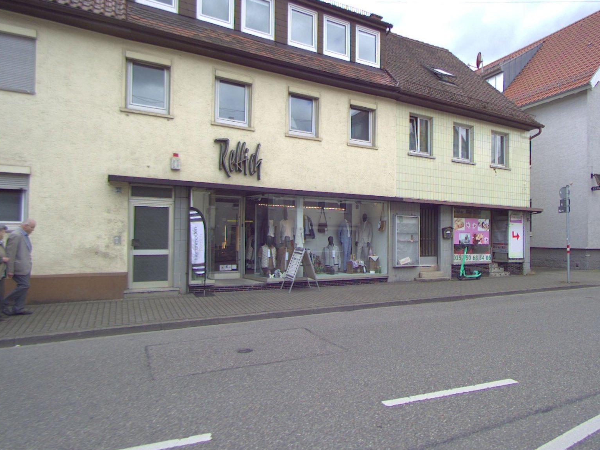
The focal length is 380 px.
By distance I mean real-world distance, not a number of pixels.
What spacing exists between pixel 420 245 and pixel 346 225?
8.83 feet

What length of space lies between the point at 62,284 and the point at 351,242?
27.1ft

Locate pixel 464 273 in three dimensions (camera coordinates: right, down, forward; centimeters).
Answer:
(578, 164, 1306)

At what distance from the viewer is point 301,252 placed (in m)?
10.4

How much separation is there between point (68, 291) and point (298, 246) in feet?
16.9

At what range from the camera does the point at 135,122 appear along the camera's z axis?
9.16 m

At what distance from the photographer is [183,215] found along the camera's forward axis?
31.3 ft

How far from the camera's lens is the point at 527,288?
1063 cm

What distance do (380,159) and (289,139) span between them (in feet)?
10.2

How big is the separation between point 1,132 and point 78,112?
4.58 ft

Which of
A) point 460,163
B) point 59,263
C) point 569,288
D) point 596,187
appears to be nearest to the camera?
point 59,263

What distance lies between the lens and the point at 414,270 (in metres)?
12.5

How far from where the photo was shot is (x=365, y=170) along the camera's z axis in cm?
1178

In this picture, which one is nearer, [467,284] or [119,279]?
[119,279]

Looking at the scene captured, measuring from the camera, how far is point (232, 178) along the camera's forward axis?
9552mm

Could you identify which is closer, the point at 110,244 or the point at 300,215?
the point at 110,244

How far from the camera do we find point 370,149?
11.9m

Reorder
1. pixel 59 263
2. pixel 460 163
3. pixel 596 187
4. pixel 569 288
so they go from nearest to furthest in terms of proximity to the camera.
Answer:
pixel 59 263 → pixel 569 288 → pixel 460 163 → pixel 596 187

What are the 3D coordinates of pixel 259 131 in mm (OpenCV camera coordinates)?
(-1055, -2393, 10399)

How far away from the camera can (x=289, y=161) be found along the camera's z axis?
1072 cm

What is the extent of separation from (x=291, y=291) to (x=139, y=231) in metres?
3.83

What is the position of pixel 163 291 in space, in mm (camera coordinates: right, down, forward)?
(-3088, 1468, 8998)

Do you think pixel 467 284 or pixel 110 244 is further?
pixel 467 284
